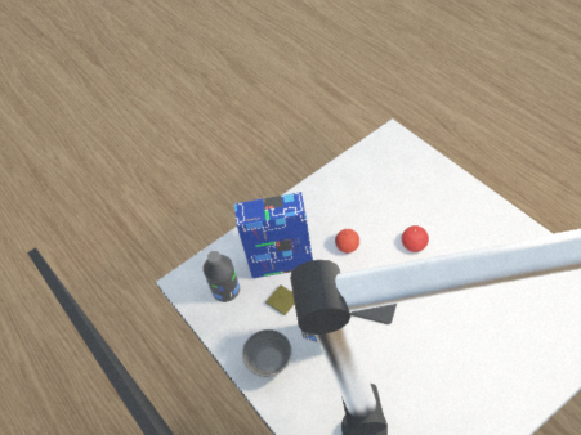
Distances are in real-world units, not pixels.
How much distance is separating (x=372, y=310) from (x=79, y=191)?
5.706 ft

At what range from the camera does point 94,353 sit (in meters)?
1.169

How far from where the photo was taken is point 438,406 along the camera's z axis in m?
1.379

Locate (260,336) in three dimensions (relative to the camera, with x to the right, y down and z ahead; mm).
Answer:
(-67, 267, 1485)

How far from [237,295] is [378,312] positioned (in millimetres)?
334

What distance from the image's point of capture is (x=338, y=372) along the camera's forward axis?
1054 millimetres

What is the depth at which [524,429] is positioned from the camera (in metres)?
1.334

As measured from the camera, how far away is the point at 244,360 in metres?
1.439

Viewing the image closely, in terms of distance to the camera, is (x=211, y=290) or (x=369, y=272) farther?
(x=211, y=290)

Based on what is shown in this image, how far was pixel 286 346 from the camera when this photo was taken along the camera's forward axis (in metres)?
1.469

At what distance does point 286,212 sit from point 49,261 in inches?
60.06

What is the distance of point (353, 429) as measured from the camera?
4.024ft

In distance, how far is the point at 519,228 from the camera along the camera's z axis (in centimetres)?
161.4

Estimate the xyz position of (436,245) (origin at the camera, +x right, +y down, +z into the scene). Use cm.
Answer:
(34.9, 6.7, 161.2)

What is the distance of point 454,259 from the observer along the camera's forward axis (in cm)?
90.5

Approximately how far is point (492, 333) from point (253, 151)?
160.3 cm

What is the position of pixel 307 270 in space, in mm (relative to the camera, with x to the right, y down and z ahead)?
(22, 72, 894)

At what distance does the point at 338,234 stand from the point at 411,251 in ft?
0.581

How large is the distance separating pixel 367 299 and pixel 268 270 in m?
0.721
